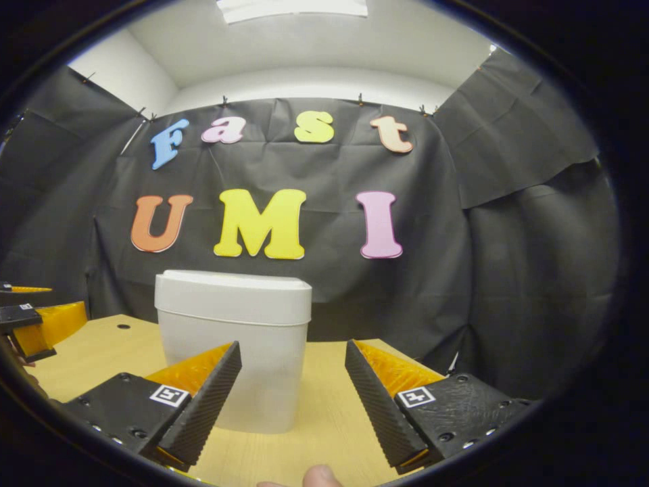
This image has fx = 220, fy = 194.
> I'd like the distance from the camera to the surface at (270, 170).
822 millimeters
> What's the additional depth of the surface at (370, 300) compared with the surface at (305, 312)?
530 millimeters
> Compute the depth difference, the surface at (327, 99) minus the surface at (443, 338).
178 millimeters
> Estimate the distance between the camera and the surface at (292, 178).
826 millimeters
